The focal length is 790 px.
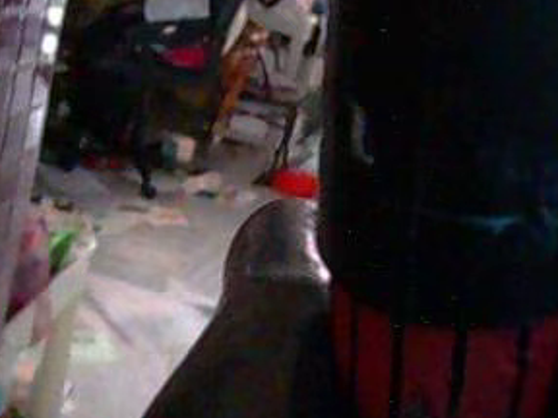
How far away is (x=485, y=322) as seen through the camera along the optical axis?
0.060m

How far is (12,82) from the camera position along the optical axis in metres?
0.721

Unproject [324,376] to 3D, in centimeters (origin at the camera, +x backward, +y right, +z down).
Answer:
(-6.4, 0.4, 1.4)

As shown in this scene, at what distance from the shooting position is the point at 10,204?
0.805 metres

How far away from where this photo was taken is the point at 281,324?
0.220ft

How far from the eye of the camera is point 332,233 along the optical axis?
6.6 cm

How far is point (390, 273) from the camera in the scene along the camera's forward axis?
61mm

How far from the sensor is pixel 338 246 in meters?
0.066

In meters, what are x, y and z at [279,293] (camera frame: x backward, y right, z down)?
(-0.071, 0.000, 0.007)

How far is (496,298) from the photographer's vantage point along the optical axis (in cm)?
5.9

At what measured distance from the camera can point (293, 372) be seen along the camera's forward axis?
63 millimetres

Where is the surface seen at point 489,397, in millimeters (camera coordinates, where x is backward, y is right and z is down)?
(-64, 17, 15)

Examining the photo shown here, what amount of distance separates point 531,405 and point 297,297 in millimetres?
22
